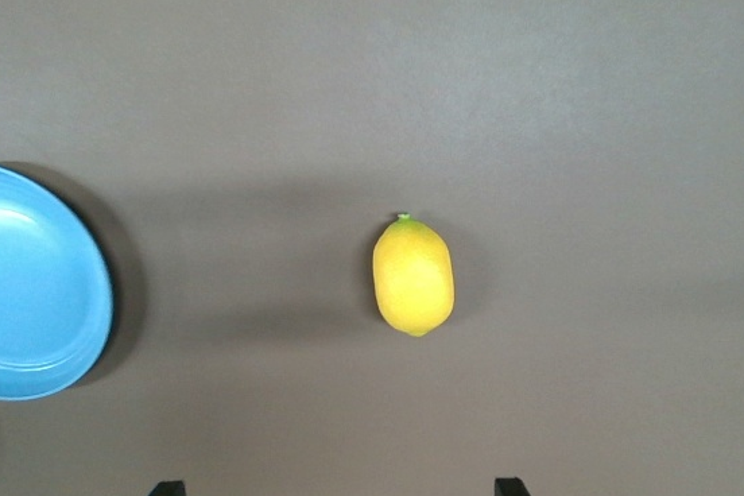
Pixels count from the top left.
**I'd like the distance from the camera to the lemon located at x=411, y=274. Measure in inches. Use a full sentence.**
Measured from the camera, the lemon located at x=411, y=274 is 14.4 inches away.

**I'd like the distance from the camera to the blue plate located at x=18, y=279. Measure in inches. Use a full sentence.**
Measured from the camera, the blue plate located at x=18, y=279 is 16.7 inches away.

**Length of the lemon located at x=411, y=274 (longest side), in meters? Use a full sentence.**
Judging from the image, the lemon located at x=411, y=274 is about 0.094 meters long.

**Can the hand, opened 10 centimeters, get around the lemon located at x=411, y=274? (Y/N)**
Y

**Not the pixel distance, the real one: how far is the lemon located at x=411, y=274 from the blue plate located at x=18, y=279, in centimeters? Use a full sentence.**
The lemon located at x=411, y=274 and the blue plate located at x=18, y=279 sit about 32.3 centimeters from each other.

